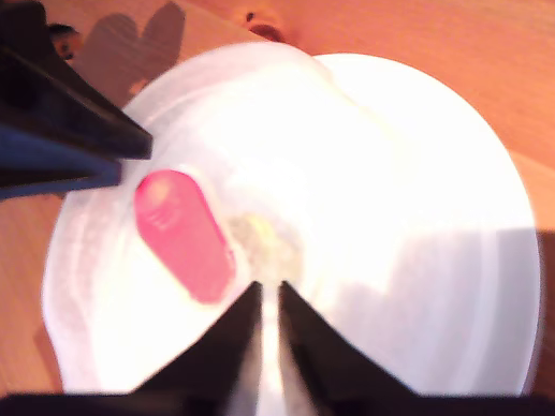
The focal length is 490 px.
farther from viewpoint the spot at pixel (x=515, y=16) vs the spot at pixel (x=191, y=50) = spot at pixel (x=191, y=50)
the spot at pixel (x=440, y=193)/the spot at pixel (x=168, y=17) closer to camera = spot at pixel (x=440, y=193)
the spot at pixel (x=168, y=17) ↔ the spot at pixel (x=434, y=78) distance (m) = 0.221
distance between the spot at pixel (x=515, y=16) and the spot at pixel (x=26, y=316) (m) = 0.326
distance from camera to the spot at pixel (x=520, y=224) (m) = 0.162
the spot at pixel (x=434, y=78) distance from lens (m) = 0.202
